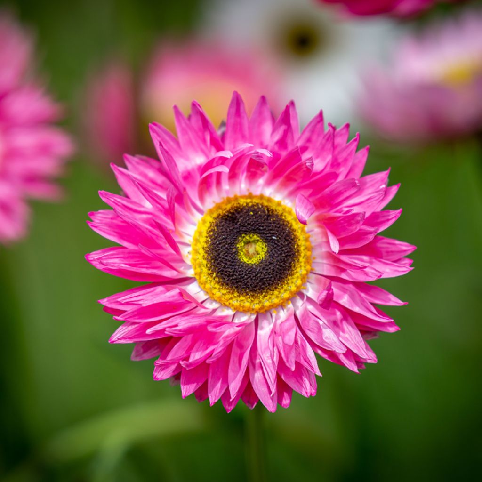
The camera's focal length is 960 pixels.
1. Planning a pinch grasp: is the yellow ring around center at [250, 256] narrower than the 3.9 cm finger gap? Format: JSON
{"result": true}
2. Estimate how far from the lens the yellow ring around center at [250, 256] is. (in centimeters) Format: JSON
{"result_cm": 13}
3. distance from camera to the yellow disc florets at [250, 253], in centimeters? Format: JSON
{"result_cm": 13}
